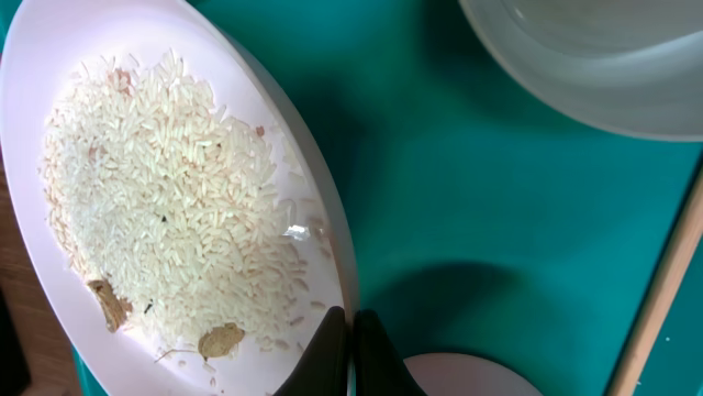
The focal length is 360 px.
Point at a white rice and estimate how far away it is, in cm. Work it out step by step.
Position in the image: (169, 227)
Edge pixels: (153, 68), (185, 342)
Apparent size = sqrt((185 - 153)^2 + (342 - 68)^2) = 276 px
Actual size ≈ 10.0 cm
Depth = focal length * actual size / apparent size = 360 * 10.0 / 276 = 13.0 cm
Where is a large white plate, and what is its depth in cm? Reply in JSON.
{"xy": [69, 31], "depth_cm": 11.4}
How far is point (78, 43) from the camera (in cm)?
11.6
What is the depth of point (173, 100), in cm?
11.4
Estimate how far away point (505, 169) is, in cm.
13.9
